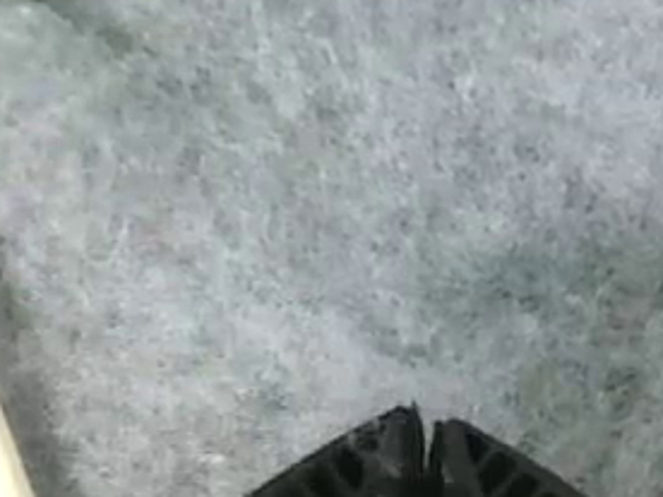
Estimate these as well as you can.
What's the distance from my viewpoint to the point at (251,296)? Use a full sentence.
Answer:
Looking through the camera, the point at (251,296) is about 14.6cm away.
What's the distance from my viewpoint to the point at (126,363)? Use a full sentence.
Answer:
Looking through the camera, the point at (126,363) is about 14.9cm away.
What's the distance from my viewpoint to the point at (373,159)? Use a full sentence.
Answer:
Looking through the camera, the point at (373,159) is about 14.3cm away.
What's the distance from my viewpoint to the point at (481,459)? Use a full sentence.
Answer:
Looking through the camera, the point at (481,459) is about 12.0cm away.
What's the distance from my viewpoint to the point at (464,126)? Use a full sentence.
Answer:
Looking through the camera, the point at (464,126) is about 14.2cm away.
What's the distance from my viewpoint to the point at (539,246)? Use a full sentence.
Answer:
Looking through the camera, the point at (539,246) is about 14.2cm away.
